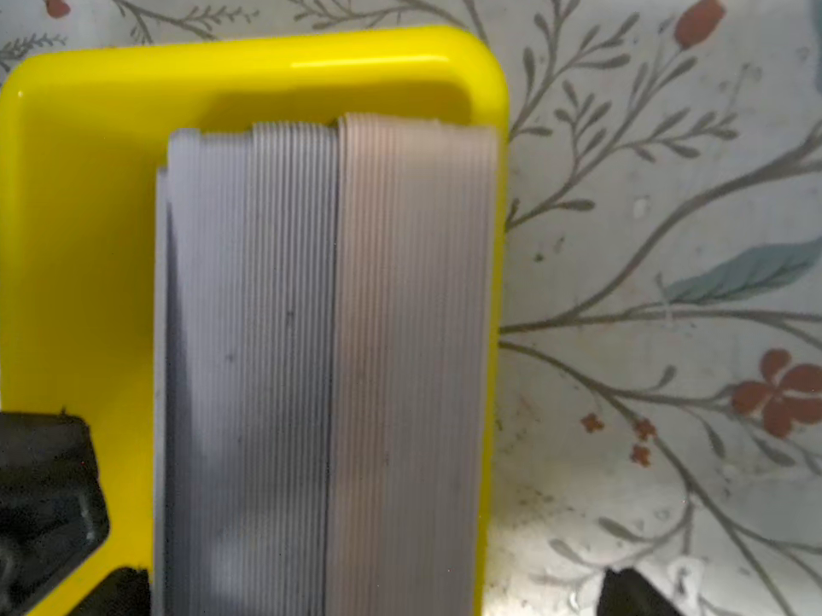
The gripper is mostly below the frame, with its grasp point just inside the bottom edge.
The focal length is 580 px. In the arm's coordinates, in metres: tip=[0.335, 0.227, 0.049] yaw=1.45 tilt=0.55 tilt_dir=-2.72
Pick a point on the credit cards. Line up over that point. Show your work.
Credit cards: at (324, 394)
Spot straight below the gripper: (372, 600)
Error right in the image ≈ -0.005 m
Error up in the image ≈ 0.034 m
Image right, in the arm's axes = (cos(yaw), sin(yaw)) = (cos(1.45), sin(1.45)) = (0.121, 0.993)
Image up, in the arm's axes = (-sin(yaw), cos(yaw)) = (-0.993, 0.121)
Move = error right × image right + error up × image up = -0.005 × (0.121, 0.993) + 0.034 × (-0.993, 0.121) = (-0.034, -0.001) m
Target = tip + move = (0.335, 0.227) + (-0.034, -0.001) = (0.301, 0.226) m
Distance to move = √((-0.034)² + (-0.001)²) = 0.034 m
Lined up before the move (within 0.02 m)? 0.034 ≥ 0.02, so no
